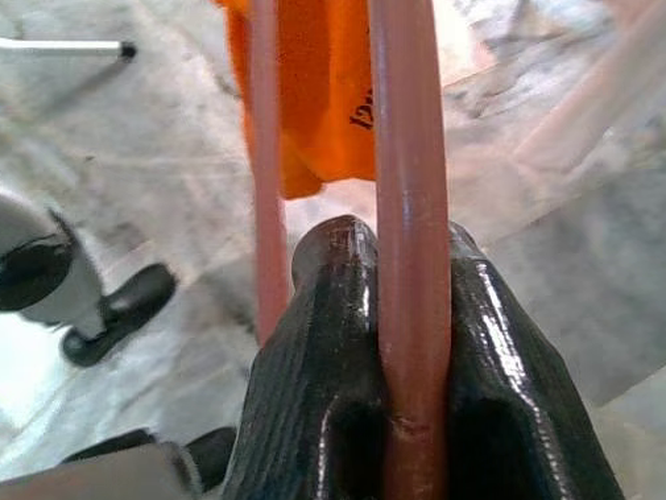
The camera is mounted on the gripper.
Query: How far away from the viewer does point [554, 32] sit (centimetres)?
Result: About 101 centimetres
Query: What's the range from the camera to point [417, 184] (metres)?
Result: About 0.06 metres
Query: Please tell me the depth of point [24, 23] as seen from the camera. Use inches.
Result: About 38 inches
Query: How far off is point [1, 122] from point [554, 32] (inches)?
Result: About 40 inches
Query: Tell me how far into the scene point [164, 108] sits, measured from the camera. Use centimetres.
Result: About 92 centimetres
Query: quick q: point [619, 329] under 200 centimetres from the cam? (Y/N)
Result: Y
